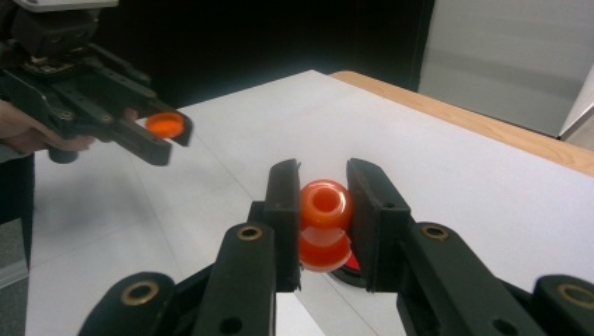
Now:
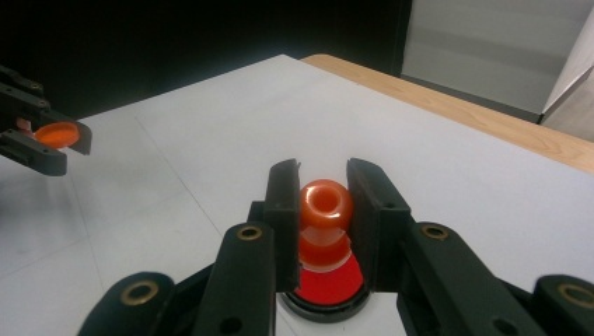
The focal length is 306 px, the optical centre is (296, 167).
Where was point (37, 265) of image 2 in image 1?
[115, 235]
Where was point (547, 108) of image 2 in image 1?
[564, 130]
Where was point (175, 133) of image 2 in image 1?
[221, 135]
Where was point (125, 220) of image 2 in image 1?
[185, 203]
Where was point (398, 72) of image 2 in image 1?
[415, 91]
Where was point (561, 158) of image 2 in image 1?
[573, 168]
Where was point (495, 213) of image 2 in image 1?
[511, 209]
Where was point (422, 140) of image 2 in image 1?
[444, 147]
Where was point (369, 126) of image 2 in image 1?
[395, 134]
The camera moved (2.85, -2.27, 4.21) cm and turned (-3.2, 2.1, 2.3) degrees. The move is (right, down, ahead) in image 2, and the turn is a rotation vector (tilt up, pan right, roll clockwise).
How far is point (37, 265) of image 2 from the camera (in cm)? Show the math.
In image 1: (115, 235)
Lens distortion: small
With the camera's turn undone = (115, 235) rotated by (3.2, -2.1, -2.3) degrees = (104, 226)
Disparity in x = 104 - 37 = 67 px
Pixels from centre = 104 - 296 = -192 px
Depth = (focal length * move right - pixels from centre * move ahead) / disparity = (306 * 2.85 - (-192) * 4.21) / 67 = (872.1 - (-808.32)) / 67 = 1680.42 / 67 = 25.1 cm
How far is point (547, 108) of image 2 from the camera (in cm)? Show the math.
In image 1: (564, 130)
Lens distortion: small
With the camera's turn undone = (564, 130) rotated by (3.2, -2.1, -2.3) degrees = (545, 104)
Disparity in y = 104 - 108 = -4 px, too small to triangulate
Estimated depth ≈ 139.3 cm
